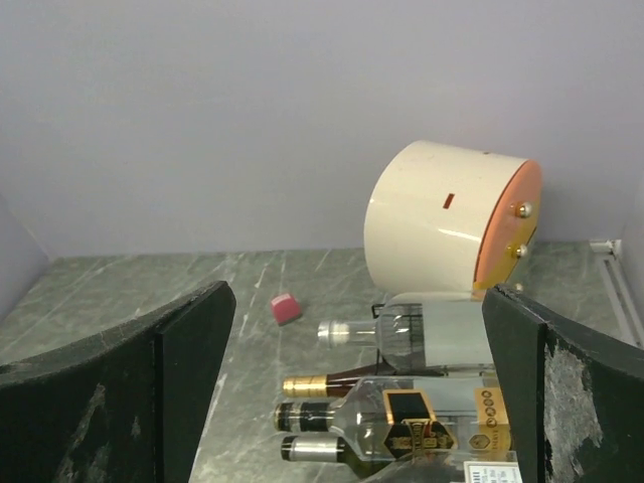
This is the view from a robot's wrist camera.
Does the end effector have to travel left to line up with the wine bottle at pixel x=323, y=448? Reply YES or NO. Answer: YES
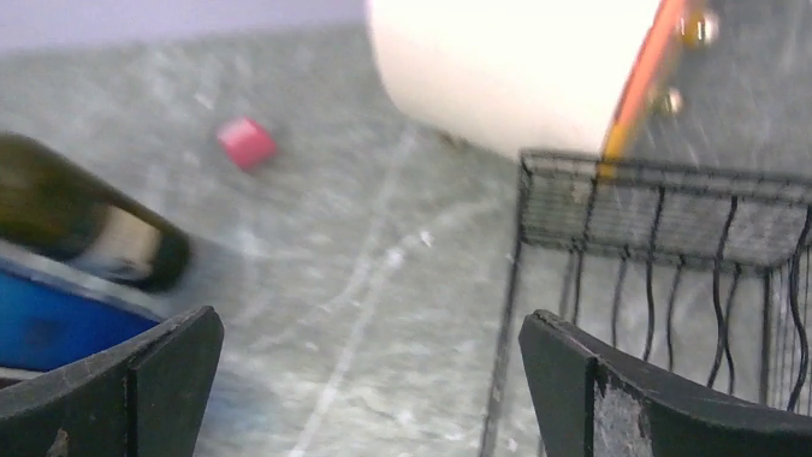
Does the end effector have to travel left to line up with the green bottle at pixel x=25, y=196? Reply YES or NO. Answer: YES
